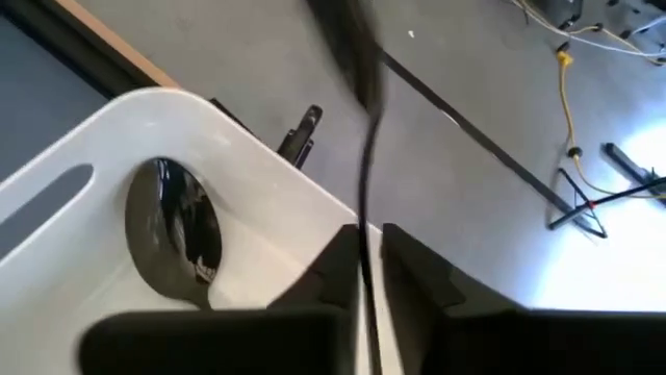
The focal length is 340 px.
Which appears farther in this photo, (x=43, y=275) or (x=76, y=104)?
(x=76, y=104)

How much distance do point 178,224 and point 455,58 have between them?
189.0cm

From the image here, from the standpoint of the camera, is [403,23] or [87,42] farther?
[403,23]

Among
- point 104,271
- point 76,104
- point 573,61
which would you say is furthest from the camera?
point 573,61

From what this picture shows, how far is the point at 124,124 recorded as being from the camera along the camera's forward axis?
133mm

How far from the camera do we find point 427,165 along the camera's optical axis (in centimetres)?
140.9

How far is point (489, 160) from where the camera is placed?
1.567 metres

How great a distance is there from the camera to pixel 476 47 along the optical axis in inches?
73.90

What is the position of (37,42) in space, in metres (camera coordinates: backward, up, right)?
(-0.203, 0.088, -0.177)

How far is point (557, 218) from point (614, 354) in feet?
6.134

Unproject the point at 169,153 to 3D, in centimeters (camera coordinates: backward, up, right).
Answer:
(-15.5, 1.6, -7.4)

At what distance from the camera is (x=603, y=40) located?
8.381ft

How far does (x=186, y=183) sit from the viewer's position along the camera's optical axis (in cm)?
16.1

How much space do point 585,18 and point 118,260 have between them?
10.906 ft

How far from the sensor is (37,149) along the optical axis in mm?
183

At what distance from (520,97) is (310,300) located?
2148 mm

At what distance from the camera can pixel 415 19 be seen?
177.1 centimetres

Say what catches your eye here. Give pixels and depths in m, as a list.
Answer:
- dark spoon [177, 234]: 0.162 m
